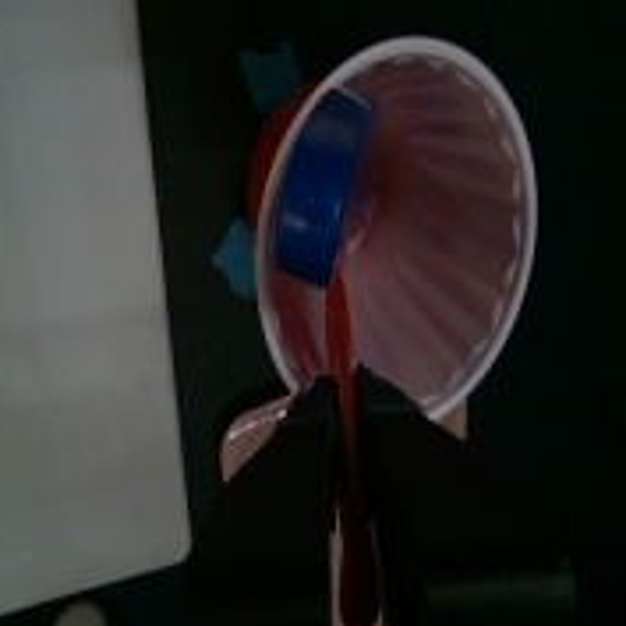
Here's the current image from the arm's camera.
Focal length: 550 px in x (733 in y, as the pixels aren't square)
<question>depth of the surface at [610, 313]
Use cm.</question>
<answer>39.1 cm.</answer>
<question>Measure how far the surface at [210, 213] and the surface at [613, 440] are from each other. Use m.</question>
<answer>0.344 m.</answer>
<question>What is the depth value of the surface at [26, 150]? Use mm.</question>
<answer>245 mm.</answer>
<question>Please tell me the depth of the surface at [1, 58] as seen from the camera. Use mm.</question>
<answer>233 mm.</answer>
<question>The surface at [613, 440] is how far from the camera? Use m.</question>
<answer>0.429 m.</answer>
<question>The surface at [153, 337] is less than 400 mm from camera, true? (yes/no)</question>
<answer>Yes.</answer>
